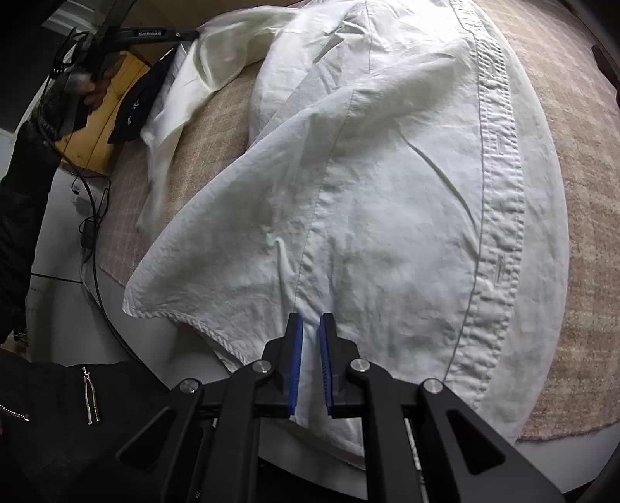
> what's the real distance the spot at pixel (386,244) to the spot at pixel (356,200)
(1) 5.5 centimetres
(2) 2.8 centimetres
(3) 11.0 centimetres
(2)
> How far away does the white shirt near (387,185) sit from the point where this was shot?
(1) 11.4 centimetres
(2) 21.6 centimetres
(1)
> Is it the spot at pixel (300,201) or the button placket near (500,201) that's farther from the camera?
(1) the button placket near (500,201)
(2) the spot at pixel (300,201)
(2)
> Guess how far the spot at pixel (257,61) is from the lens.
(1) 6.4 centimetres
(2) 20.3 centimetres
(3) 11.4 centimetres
(2)
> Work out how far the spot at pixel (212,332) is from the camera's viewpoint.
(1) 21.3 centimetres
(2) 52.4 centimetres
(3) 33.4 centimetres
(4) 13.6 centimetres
(4)
